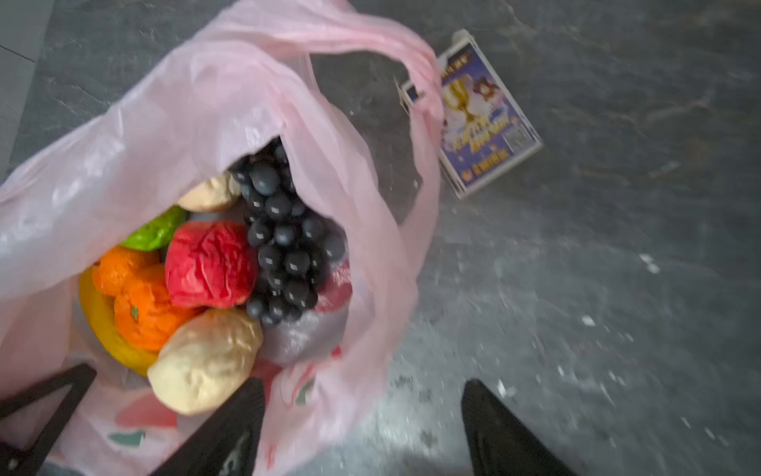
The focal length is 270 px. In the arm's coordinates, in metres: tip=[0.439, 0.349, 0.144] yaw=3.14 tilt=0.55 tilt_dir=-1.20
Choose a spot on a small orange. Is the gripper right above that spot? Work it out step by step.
Small orange: pixel (123, 261)
Going straight down, the gripper lands at: (395, 310)
Gap right in the picture ≈ -0.228 m
Gap up in the picture ≈ 0.038 m
Picture right, in the arm's axes = (cos(yaw), sin(yaw)) = (cos(3.14), sin(3.14)) = (-1.000, 0.002)
Picture up, in the arm's axes = (-sin(yaw), cos(yaw)) = (-0.002, -1.000)
Move = gap right · picture right + gap up · picture up = -0.228 · (-1.000, 0.002) + 0.038 · (-0.002, -1.000) = (0.228, -0.038) m
Goal = tip + move = (0.439, 0.349) + (0.228, -0.038) = (0.667, 0.311) m
Length of the move = √(0.228² + (-0.038)²) = 0.231 m
Lined up (within 0.02 m)? 0.231 ≥ 0.02, so no
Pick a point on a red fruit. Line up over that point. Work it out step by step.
Red fruit: pixel (212, 271)
Going straight down, the gripper lands at: (395, 310)
Gap right in the picture ≈ -0.127 m
Gap up in the picture ≈ 0.032 m
Picture right, in the arm's axes = (cos(yaw), sin(yaw)) = (cos(3.14), sin(3.14)) = (-1.000, 0.002)
Picture up, in the arm's axes = (-sin(yaw), cos(yaw)) = (-0.002, -1.000)
Move = gap right · picture right + gap up · picture up = -0.127 · (-1.000, 0.002) + 0.032 · (-0.002, -1.000) = (0.127, -0.032) m
Goal = tip + move = (0.439, 0.349) + (0.127, -0.032) = (0.566, 0.317) m
Length of the move = √(0.127² + (-0.032)²) = 0.131 m
Lined up already (within 0.02 m)? 0.131 ≥ 0.02, so no
